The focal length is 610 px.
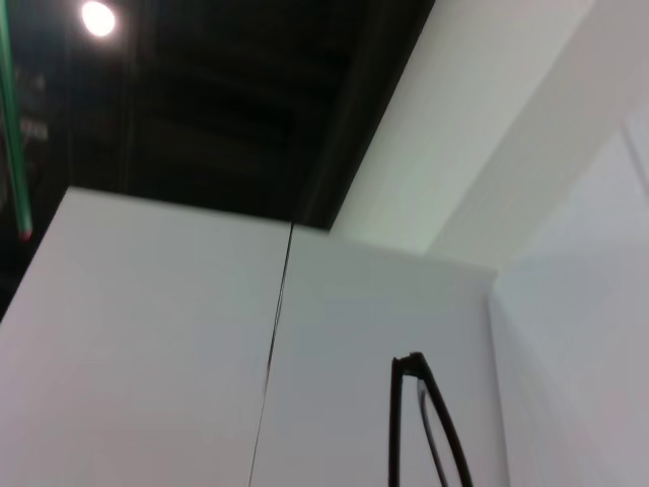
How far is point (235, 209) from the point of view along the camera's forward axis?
3665mm

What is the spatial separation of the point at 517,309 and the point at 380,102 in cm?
159.0

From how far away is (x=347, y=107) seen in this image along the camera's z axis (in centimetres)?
246.9

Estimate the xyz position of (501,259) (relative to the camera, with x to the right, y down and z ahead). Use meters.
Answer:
(0.363, 0.030, 1.313)

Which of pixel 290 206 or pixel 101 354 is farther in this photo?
pixel 290 206

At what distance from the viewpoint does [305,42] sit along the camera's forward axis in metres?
2.889

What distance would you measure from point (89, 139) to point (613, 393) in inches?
122.48

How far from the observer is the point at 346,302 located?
95.7 cm

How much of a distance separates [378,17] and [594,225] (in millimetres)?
1635

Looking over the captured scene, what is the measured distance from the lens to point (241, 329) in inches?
35.00

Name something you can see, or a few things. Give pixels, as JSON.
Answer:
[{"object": "glasses", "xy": [397, 426]}]

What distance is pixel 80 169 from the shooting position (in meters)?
3.400

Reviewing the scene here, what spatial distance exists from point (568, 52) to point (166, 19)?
2.062 meters

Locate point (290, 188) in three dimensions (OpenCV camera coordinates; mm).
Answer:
(-236, -328, 3535)

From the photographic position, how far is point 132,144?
3.284m

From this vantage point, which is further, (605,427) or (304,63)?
(304,63)

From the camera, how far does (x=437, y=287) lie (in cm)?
102.4
